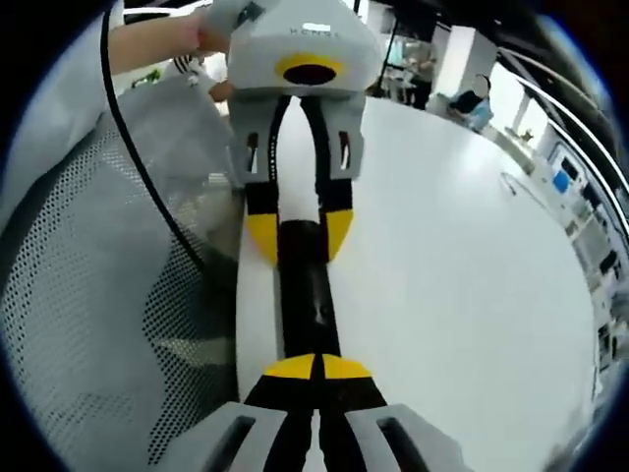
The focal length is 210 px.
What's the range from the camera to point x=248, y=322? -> approx. 14.2 cm
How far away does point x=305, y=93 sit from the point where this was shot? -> approx. 10.0 cm
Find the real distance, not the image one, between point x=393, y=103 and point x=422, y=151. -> approx. 40.2 cm
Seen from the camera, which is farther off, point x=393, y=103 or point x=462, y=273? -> point x=393, y=103
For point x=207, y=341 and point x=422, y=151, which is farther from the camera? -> point x=422, y=151
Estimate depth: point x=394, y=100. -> approx. 164.7 cm
